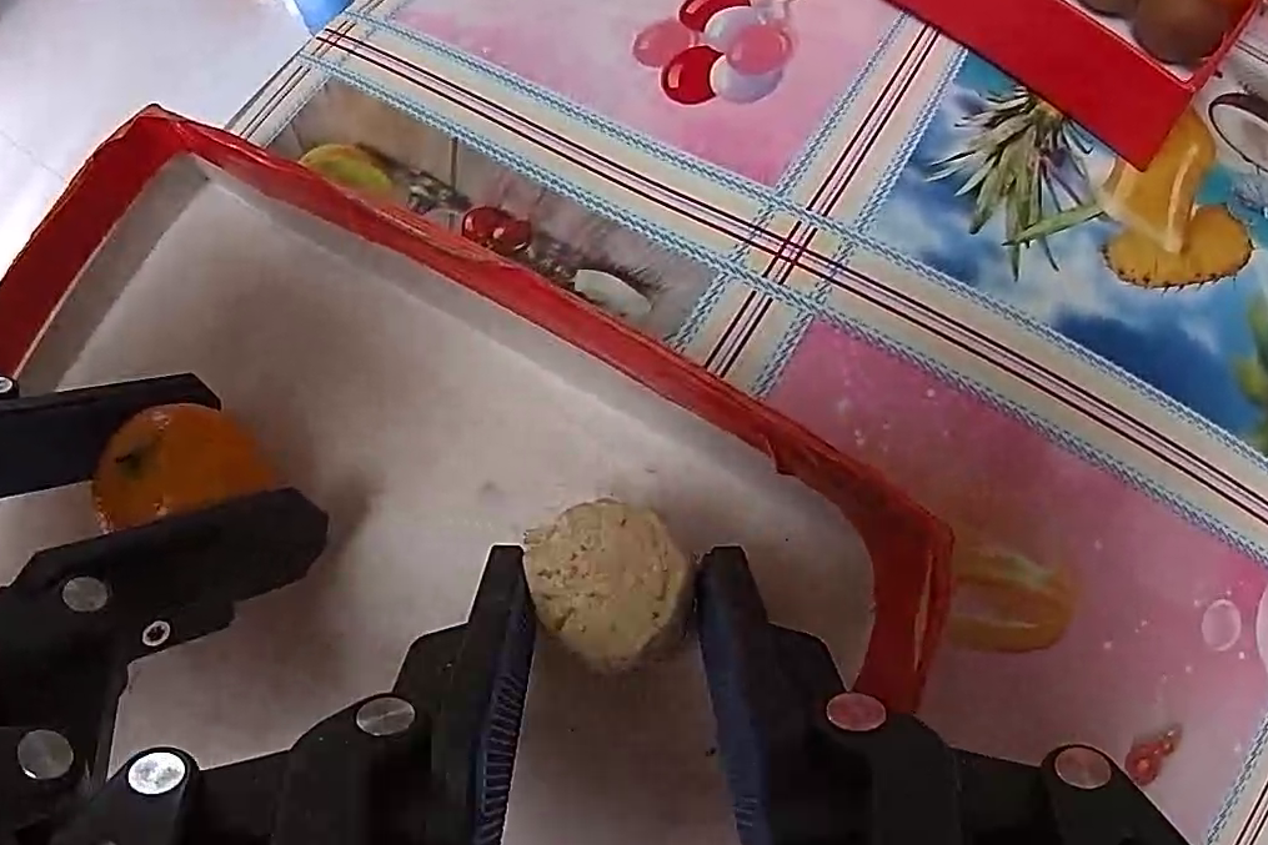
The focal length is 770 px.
Suppose the robot picks up the beige chunk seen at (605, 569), then the orange seen at (175, 457). Which way does its hand move between the picks, left or right? left
If the beige chunk should be pushed toward the orange seen at (175, 457), do the fingers go on its left or right side in the camera image? right
